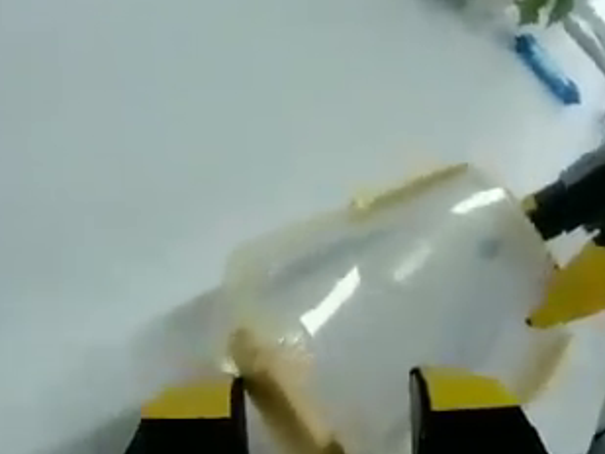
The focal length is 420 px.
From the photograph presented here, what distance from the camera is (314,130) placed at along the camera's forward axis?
11.06 inches

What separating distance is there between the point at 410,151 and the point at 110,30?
0.805 ft

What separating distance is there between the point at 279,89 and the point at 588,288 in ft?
0.77

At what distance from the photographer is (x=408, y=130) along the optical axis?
13.30 inches

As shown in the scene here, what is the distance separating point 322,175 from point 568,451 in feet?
0.96

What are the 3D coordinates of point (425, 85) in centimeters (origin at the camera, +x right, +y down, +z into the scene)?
(12.8, -14.6, 40.0)

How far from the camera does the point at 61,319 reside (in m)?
0.15

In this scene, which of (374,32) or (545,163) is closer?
(374,32)

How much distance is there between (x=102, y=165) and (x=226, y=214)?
0.07 meters

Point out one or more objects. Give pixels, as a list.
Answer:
- clear container (388,304)

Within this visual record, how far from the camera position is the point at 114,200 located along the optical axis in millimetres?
188

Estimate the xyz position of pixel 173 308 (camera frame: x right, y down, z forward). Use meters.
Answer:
(-0.058, 0.037, 0.179)

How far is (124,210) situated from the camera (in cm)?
18.9

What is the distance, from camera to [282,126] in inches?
10.54

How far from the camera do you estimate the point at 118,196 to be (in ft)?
0.62

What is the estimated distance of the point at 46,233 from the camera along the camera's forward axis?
16.3 cm

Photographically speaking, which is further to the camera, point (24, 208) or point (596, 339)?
point (596, 339)

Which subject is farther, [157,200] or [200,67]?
[200,67]
